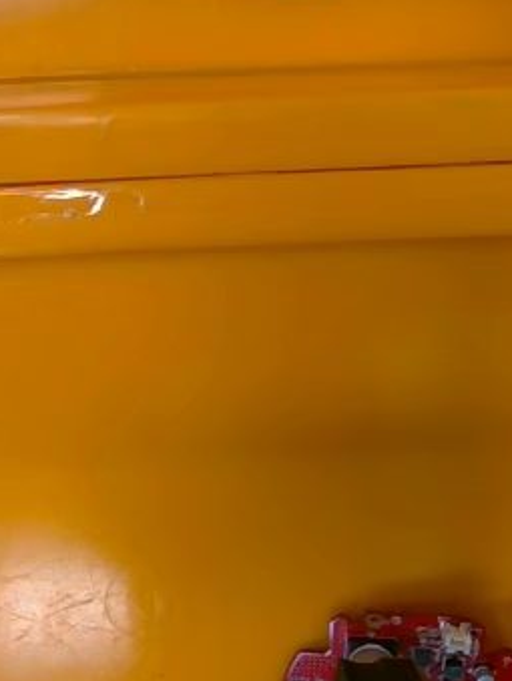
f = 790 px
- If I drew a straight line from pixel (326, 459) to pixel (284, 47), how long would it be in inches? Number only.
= 5.0
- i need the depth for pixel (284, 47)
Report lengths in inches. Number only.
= 8.6
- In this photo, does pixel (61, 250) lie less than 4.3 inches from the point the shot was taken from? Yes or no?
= no
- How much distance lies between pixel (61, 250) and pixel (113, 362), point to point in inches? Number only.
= 3.2
